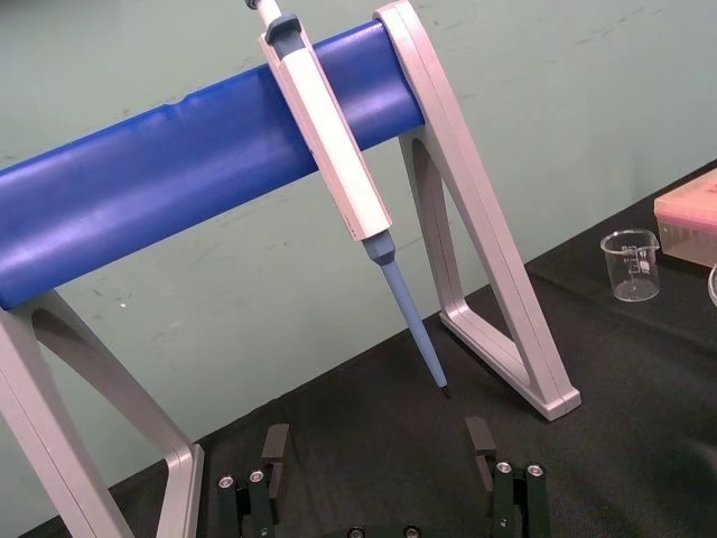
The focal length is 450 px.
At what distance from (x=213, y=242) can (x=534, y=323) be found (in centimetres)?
49.3

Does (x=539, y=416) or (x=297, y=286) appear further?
(x=297, y=286)

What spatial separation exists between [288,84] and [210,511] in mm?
306

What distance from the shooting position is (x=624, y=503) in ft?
0.691

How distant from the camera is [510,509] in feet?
0.395

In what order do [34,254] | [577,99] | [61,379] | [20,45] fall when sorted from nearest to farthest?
[34,254] → [20,45] → [61,379] → [577,99]

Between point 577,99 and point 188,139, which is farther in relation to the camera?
point 577,99

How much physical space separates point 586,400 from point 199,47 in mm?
592

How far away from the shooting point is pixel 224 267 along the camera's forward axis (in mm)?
647

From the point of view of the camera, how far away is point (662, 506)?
203mm

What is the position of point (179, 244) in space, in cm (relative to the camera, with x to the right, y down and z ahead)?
(-25.6, -3.4, 62.1)

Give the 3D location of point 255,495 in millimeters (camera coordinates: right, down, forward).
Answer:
(-33, 71, 137)

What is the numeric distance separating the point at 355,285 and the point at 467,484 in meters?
0.473

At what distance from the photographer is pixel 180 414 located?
683 mm

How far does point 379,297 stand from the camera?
2.378 ft

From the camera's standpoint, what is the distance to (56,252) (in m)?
0.248

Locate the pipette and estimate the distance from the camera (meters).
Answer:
(336, 146), 0.229 meters

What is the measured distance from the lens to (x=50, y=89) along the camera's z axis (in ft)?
1.763
